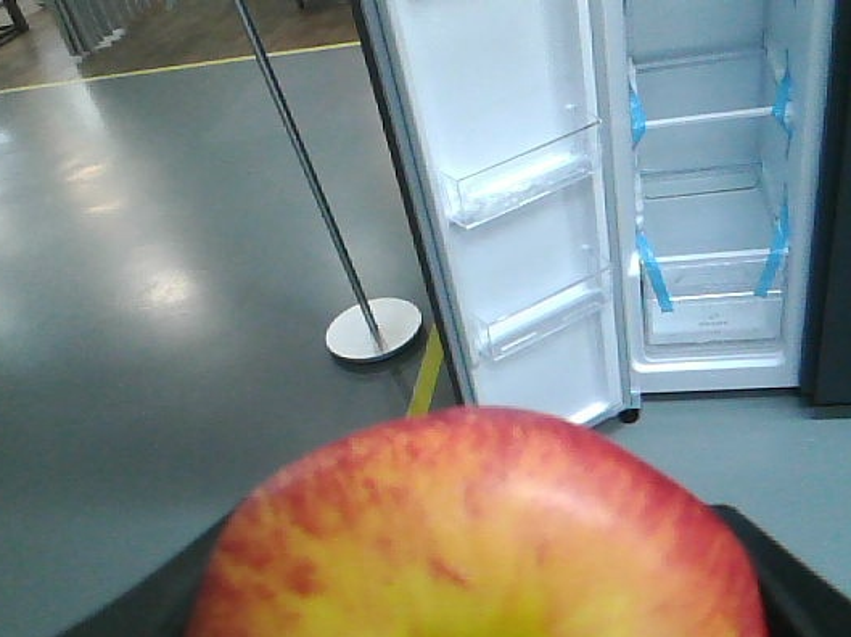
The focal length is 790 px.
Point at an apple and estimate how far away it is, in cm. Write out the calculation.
Position in the image: (468, 587)
Edge pixels: (200, 590), (756, 590)
Size in pixels = 756 - 200 = 556 px
Real size ~ 6.2 cm
Depth = focal length * real size / size in pixels = 790 * 6.2 / 556 = 8.8 cm
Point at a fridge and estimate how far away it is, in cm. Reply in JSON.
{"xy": [608, 160], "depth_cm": 134.5}
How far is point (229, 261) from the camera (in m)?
2.718
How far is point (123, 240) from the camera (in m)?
2.989
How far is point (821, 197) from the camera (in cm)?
142.1
